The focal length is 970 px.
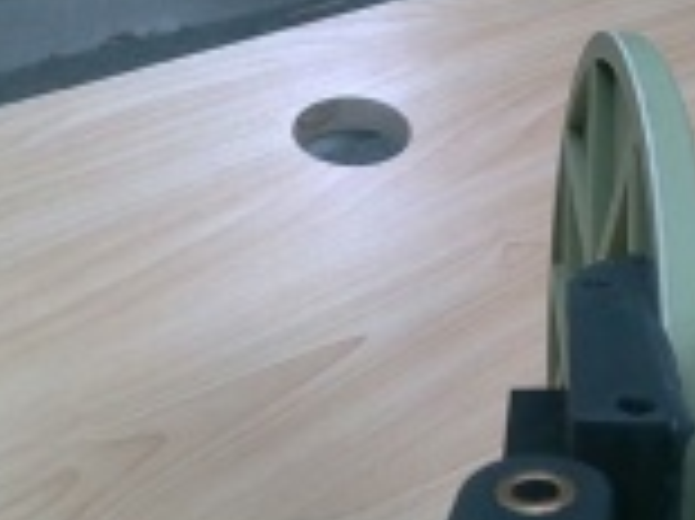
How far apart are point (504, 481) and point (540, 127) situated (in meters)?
0.37

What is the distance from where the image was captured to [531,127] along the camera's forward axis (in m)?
0.43

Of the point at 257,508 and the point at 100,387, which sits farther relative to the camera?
the point at 100,387

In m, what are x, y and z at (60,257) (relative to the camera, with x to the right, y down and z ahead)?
(-0.097, -0.001, 0.369)

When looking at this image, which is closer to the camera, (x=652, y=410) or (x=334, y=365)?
(x=652, y=410)

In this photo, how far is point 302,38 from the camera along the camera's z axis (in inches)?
18.83

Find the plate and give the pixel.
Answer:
[638,172]

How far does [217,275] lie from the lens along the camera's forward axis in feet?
1.19

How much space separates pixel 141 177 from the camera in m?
0.40

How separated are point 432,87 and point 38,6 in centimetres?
127.0

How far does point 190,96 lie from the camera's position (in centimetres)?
44.1

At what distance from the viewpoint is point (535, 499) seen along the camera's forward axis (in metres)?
0.07

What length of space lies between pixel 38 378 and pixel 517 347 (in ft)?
0.50

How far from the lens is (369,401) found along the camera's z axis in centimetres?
32.0

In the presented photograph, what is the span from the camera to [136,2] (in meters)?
1.61

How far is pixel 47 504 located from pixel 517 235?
18.8 centimetres

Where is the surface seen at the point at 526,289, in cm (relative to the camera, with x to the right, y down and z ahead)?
(6.7, 1.1, 35.7)

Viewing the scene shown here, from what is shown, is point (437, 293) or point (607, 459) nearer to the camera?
point (607, 459)
